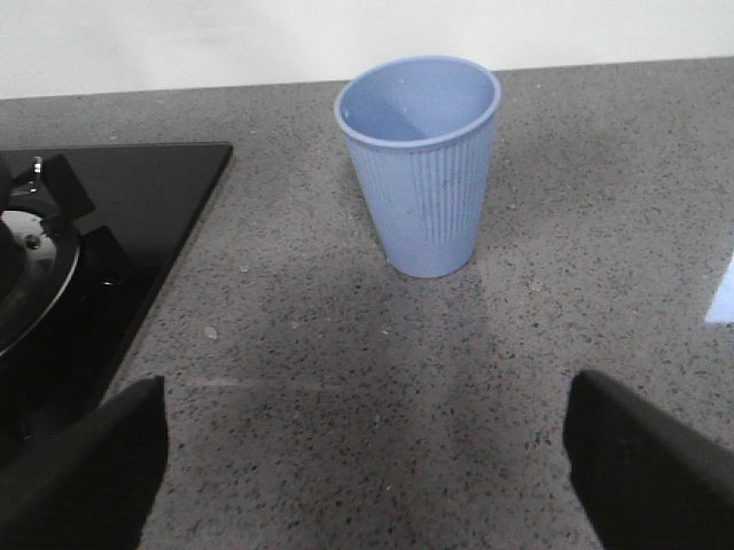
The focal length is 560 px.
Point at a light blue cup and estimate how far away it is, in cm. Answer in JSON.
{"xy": [416, 115], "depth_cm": 31.8}
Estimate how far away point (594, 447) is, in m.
0.09
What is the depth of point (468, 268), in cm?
33.6
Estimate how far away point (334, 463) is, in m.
0.26
